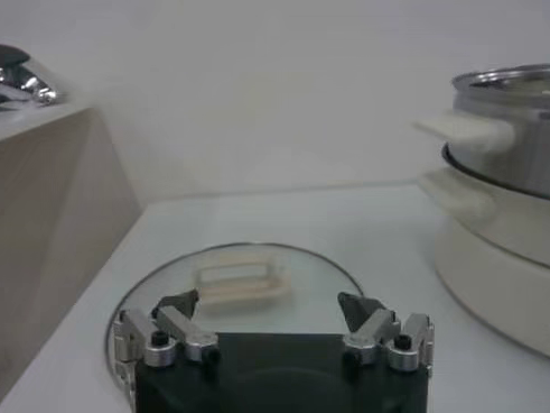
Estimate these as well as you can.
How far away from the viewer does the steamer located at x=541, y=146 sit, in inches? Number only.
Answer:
10.9
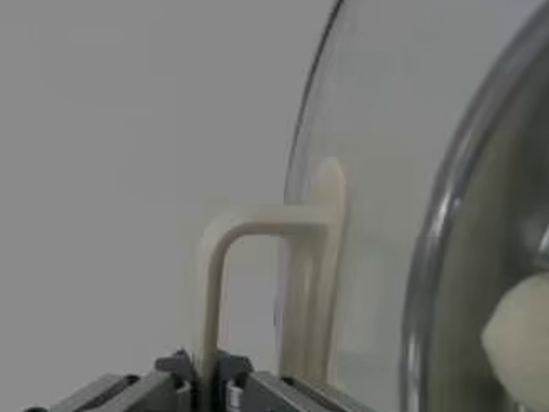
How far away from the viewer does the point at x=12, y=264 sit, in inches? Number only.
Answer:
19.3
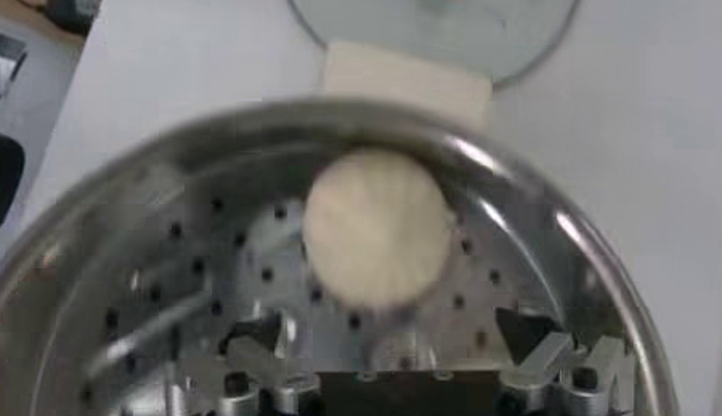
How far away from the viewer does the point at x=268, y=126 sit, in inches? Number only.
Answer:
8.7
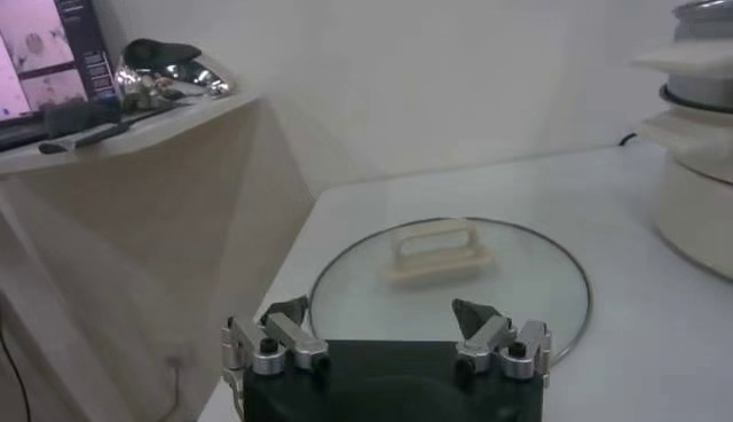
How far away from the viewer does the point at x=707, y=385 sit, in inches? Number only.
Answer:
10.0
